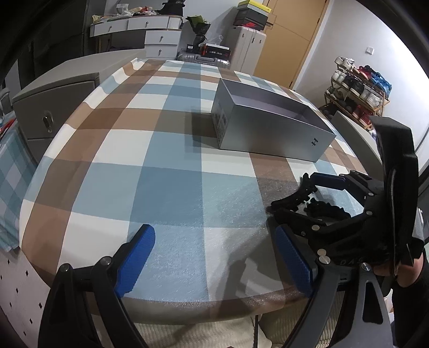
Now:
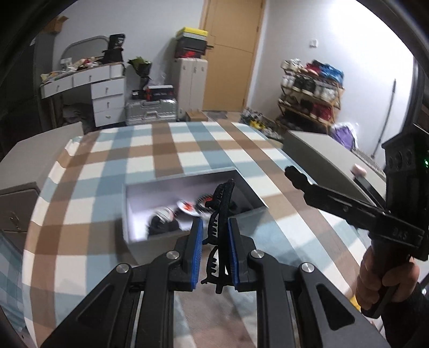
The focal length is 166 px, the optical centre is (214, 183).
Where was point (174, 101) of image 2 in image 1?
[228, 62]
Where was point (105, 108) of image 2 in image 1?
[156, 55]
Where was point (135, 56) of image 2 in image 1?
[195, 15]
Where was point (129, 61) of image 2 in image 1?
[187, 18]
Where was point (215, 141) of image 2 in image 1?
[277, 95]
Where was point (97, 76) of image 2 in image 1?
[153, 24]
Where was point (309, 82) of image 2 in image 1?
[358, 83]
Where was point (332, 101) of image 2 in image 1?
[375, 107]
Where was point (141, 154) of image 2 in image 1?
[212, 81]
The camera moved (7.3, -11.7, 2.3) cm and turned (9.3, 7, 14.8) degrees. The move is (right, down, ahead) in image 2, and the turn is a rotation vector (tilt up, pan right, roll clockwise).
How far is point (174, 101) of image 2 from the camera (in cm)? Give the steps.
Same point in image 1: (228, 62)
Lens distortion: too large to triangulate
Depth by eye ≈ 131.2 cm
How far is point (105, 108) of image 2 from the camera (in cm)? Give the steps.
Same point in image 1: (156, 55)
Lens distortion: too large to triangulate
Depth by eye ≈ 123.5 cm
